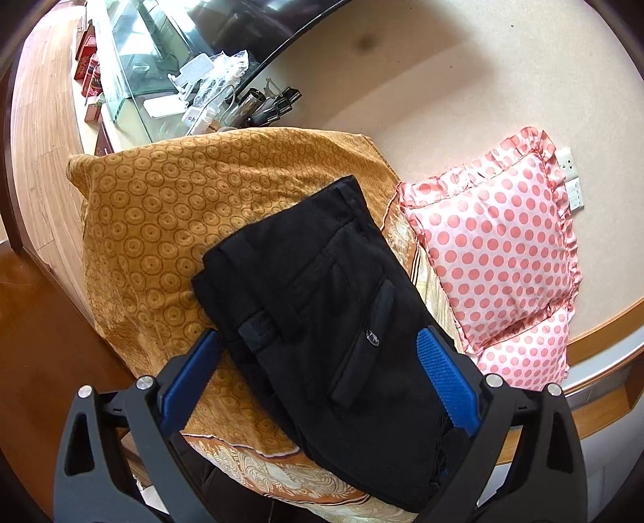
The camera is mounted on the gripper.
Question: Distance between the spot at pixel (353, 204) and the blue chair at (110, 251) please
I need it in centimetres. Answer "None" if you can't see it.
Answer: None

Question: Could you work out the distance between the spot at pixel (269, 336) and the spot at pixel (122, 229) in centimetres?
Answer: 9.1

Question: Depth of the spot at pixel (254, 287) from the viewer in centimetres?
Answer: 10.6

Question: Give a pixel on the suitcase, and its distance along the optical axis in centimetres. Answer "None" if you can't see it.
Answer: None

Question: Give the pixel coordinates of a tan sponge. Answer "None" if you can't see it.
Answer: None

